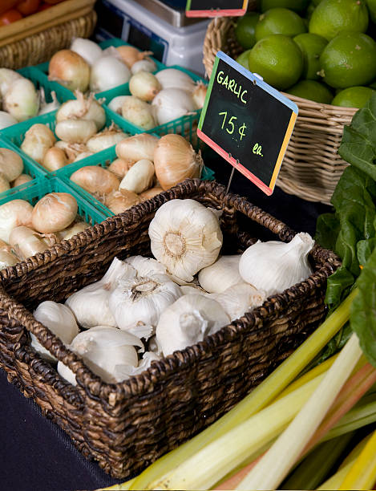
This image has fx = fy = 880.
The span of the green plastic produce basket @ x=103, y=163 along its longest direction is 6.0 inches.
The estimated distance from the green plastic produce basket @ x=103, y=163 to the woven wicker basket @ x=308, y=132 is 8.6 inches.
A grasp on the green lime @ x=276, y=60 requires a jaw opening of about 2.0 inches.
